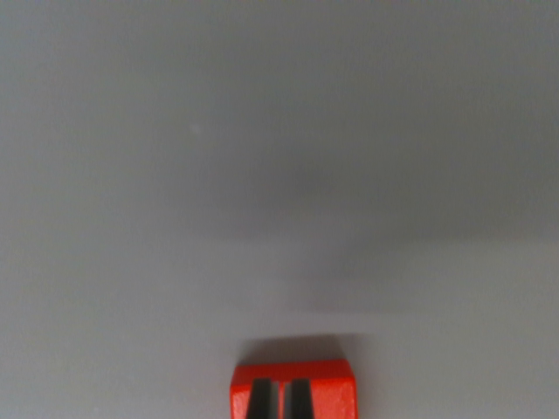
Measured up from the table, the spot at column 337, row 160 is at zero centimetres.
